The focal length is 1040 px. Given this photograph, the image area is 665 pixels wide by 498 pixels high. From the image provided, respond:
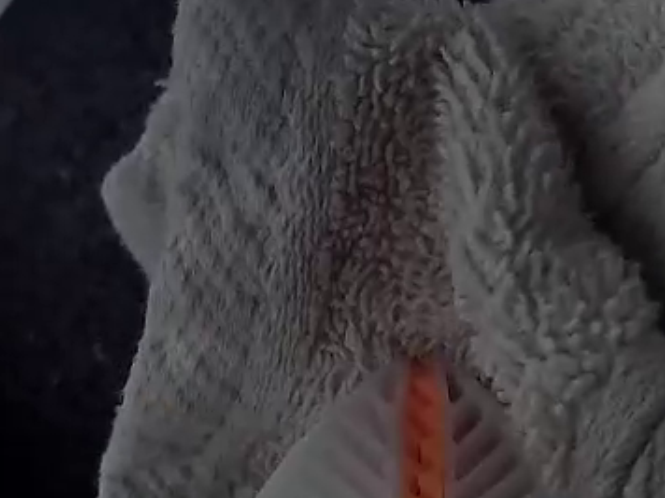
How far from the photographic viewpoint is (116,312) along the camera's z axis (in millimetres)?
199

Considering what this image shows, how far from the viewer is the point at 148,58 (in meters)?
0.231

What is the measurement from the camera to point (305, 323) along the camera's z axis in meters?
0.127

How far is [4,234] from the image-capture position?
0.845 feet

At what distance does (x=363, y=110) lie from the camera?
123mm

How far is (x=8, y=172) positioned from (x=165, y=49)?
7.4cm

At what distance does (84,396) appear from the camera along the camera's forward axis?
0.197 metres

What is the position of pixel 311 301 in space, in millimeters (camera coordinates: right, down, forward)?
(-3, 6, 127)

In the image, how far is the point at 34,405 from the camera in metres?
0.212

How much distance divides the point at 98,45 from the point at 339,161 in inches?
6.00

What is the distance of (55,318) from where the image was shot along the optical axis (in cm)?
21.8

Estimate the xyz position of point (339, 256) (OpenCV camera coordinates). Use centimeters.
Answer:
(0.1, 0.1, 12.6)

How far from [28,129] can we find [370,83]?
0.173 metres

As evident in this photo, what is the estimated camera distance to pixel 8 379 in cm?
22.6

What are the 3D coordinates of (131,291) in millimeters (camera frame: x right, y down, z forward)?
(-39, 8, 197)
